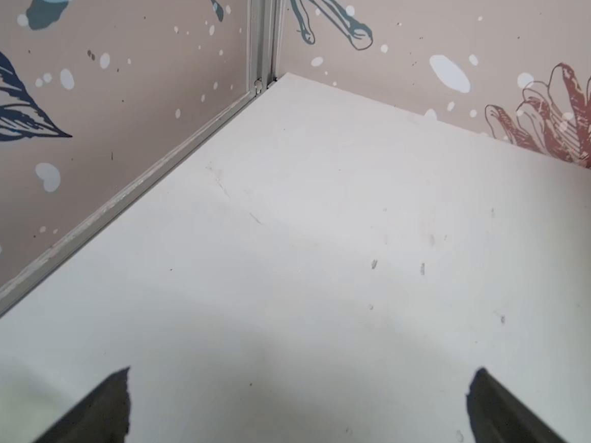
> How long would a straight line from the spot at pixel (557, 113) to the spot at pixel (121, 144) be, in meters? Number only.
0.519
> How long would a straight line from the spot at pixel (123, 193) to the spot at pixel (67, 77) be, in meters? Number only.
0.119
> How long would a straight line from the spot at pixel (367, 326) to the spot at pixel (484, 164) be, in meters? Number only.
0.263
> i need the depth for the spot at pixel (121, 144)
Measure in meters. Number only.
0.342
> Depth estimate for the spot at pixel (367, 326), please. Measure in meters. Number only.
0.241
